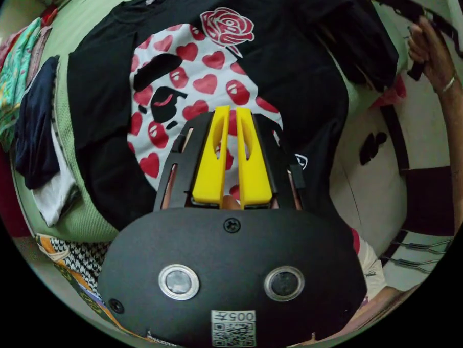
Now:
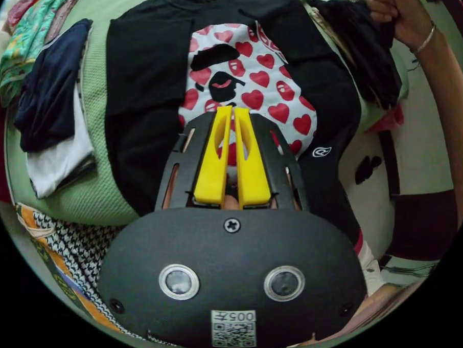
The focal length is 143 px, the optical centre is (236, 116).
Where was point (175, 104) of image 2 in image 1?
[124, 131]
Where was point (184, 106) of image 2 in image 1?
[131, 132]
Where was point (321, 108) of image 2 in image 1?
[289, 107]
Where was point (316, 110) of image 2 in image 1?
[279, 112]
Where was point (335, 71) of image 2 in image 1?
[308, 55]
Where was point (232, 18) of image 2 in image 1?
[176, 19]
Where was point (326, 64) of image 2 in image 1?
[294, 48]
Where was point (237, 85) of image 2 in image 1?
[179, 99]
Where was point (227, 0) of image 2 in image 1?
out of view
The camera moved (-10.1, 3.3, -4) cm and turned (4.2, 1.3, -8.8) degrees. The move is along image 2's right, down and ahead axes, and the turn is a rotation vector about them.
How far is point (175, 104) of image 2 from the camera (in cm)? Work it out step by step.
In image 1: (124, 131)
Lens distortion: too large to triangulate
Depth by eye ≈ 25.0 cm
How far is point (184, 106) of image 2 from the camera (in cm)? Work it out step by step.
In image 1: (131, 132)
Lens distortion: too large to triangulate
Depth by eye ≈ 25.1 cm
